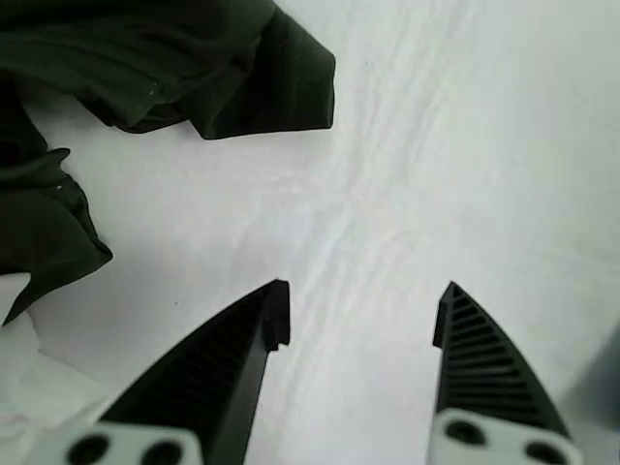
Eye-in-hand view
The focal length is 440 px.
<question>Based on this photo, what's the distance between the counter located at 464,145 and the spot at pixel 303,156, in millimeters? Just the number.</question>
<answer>63</answer>
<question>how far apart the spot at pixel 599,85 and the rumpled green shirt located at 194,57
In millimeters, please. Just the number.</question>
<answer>146</answer>
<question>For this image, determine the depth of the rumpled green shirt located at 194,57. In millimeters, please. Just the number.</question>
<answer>128</answer>
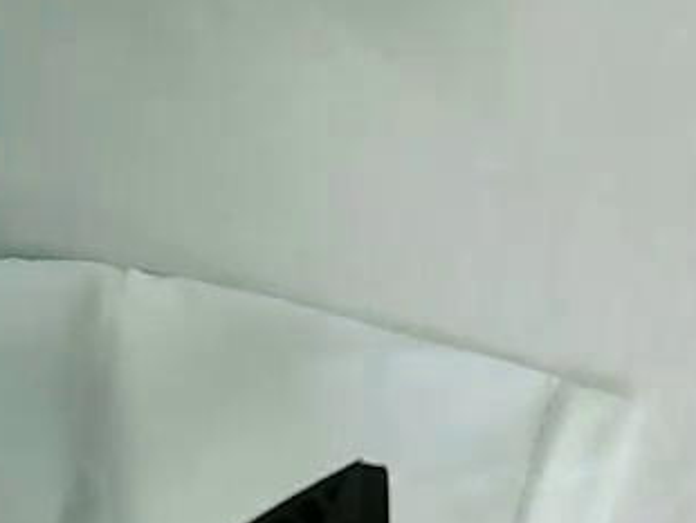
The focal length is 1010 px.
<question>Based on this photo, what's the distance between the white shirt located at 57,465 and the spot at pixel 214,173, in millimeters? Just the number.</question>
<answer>63</answer>
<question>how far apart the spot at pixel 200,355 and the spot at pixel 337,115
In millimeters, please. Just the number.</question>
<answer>53</answer>
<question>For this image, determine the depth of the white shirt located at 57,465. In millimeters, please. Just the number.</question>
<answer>186</answer>
